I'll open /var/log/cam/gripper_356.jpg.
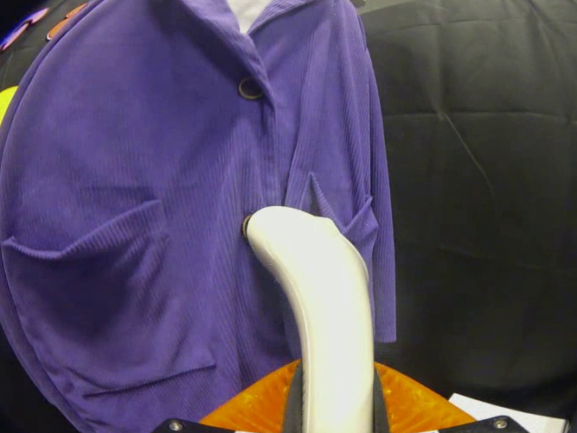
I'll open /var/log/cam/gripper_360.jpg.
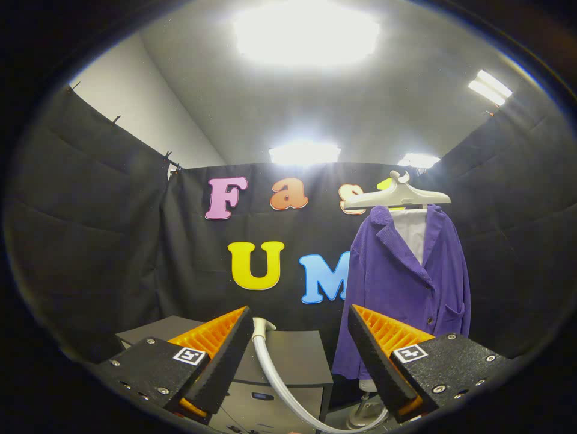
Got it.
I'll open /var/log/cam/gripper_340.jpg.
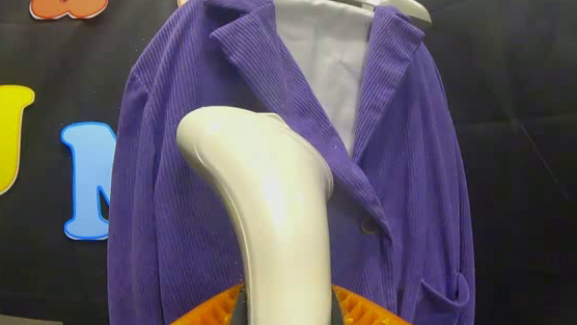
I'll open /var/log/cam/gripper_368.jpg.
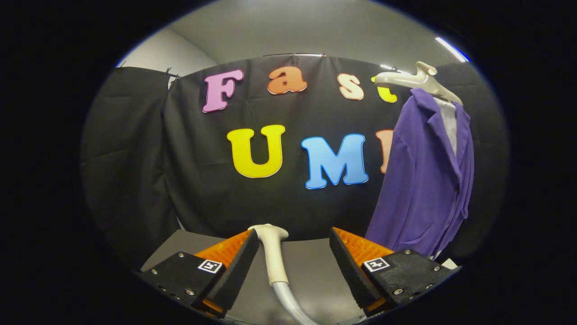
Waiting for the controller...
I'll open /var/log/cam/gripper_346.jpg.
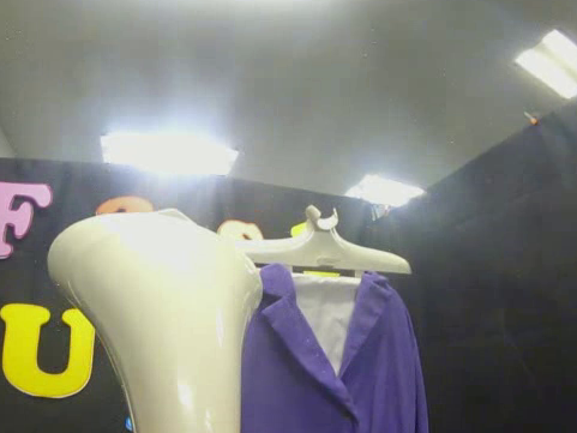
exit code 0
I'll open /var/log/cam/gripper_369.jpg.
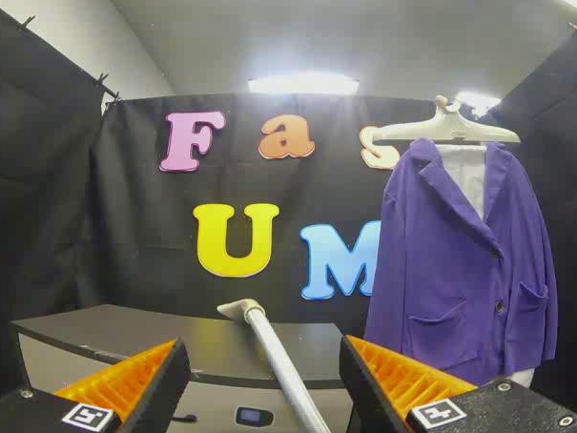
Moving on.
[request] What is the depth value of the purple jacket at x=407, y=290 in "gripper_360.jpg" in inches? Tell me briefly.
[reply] Close to 16.1 inches.
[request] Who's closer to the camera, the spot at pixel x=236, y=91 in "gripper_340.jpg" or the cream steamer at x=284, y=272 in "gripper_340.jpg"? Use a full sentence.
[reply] It looks like the cream steamer at x=284, y=272 in "gripper_340.jpg" is nearer.
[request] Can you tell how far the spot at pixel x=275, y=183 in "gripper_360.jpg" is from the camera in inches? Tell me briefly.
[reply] Approximately 46.8 inches.
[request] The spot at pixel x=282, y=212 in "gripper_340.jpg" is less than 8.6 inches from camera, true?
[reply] Yes.
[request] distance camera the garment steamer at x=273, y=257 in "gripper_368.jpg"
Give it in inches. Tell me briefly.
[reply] I'd estimate 10.3 inches.
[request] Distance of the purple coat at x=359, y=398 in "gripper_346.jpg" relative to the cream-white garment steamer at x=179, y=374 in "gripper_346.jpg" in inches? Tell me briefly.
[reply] It comes to 21.6 inches.
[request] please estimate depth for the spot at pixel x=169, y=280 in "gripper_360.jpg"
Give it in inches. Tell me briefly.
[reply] Depth: 35.3 inches.
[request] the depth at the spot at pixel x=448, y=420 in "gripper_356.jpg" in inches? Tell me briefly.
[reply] About 2.3 inches.
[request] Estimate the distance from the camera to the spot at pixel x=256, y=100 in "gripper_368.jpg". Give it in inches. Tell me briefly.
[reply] About 27.3 inches from the camera.
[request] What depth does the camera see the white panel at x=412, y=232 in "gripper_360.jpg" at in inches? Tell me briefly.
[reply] It's roughly 18.7 inches from the lens.
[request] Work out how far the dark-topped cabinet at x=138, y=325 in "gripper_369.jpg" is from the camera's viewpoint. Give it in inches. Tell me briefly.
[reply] Its depth is about 18.6 inches.
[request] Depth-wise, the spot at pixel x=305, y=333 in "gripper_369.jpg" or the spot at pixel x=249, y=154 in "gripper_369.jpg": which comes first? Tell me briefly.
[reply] The spot at pixel x=305, y=333 in "gripper_369.jpg" sits closer.
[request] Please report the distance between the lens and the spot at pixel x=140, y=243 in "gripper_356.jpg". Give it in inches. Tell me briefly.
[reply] 6.7 inches.
